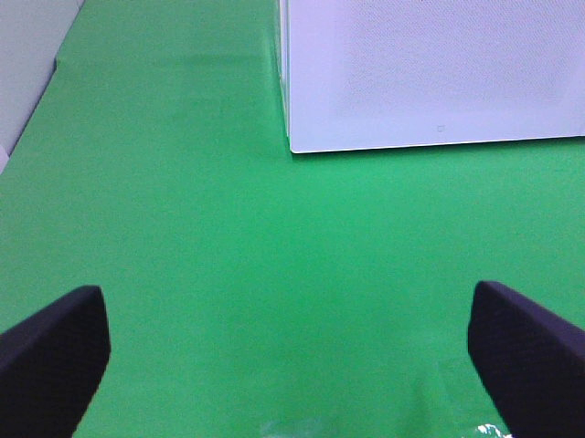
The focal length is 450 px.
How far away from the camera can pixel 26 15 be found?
66.3cm

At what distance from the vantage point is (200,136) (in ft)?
1.964

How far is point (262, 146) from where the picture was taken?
582mm

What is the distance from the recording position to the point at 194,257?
46.6 cm

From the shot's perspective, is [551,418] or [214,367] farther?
[214,367]

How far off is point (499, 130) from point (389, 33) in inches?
8.08

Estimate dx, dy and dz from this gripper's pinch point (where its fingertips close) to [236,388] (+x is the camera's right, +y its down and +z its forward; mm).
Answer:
(-45, 125, 254)

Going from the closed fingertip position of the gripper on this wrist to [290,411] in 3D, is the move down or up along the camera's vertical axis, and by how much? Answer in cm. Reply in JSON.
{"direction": "down", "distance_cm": 13.7}

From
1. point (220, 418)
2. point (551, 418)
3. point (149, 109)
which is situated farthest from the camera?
point (149, 109)

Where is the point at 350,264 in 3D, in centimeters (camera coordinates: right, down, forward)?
(6.1, 6.6, 45.7)

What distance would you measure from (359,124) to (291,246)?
0.572 ft

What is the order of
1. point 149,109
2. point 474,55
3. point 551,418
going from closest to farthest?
1. point 551,418
2. point 474,55
3. point 149,109

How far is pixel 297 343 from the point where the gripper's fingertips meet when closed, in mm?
296

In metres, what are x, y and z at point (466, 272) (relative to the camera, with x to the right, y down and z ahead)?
(0.173, 0.072, 0.447)

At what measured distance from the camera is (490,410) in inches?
14.09

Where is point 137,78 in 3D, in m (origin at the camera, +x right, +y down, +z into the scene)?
(-0.234, -0.184, 0.694)

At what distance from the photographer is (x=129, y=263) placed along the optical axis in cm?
46.2

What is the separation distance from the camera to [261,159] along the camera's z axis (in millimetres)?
566

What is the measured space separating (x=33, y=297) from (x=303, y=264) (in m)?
0.262

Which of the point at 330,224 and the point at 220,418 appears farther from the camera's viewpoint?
the point at 330,224

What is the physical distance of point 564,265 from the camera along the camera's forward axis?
45.0 centimetres

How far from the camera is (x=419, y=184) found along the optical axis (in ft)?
1.742

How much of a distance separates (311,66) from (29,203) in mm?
354

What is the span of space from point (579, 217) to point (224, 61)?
1.755 feet

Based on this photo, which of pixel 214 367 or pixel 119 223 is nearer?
pixel 214 367

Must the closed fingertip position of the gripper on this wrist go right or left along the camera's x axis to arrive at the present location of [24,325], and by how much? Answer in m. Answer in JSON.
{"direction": "left", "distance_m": 0.055}

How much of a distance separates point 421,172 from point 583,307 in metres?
0.215
